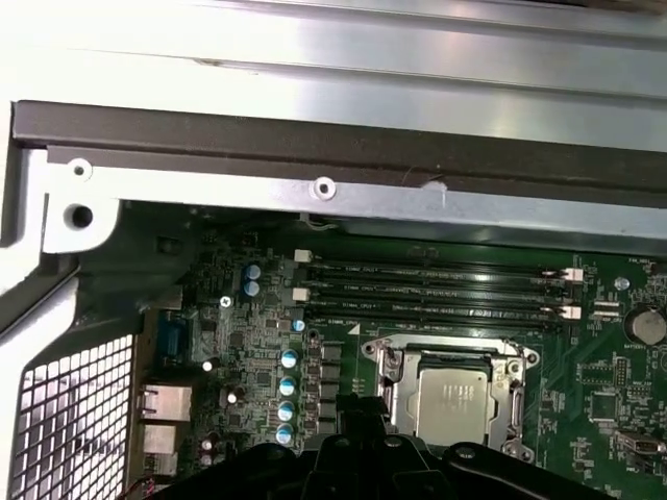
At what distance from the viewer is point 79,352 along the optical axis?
5.85 inches

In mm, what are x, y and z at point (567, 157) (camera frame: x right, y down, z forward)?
(49, -21, 86)

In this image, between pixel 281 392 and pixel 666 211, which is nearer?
pixel 666 211

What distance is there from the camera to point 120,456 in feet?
0.613

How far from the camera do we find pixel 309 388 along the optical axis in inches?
9.08

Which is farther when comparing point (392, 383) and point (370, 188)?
point (392, 383)

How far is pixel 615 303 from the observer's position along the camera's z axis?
240 mm

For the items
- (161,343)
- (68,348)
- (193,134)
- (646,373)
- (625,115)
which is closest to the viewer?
(193,134)

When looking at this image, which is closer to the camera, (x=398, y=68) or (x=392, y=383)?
(x=392, y=383)

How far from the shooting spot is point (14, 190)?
8.4cm

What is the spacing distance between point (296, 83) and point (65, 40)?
0.145 metres

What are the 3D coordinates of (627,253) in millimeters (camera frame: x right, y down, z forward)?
(173, -1, 240)

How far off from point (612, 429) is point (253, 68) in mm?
308

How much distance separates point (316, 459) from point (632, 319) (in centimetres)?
22.2

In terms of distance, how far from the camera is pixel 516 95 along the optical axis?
0.267 metres

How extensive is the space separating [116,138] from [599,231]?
0.338ft

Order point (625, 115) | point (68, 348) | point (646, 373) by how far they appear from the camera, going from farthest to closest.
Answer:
point (625, 115) > point (646, 373) > point (68, 348)

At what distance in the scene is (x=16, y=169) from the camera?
0.084 metres

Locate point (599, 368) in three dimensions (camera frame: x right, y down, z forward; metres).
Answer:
(0.156, 0.066, 0.238)

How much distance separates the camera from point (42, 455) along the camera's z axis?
5.17 inches

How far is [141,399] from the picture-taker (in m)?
0.198

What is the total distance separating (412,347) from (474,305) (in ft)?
0.141

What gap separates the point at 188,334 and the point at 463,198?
0.187 meters
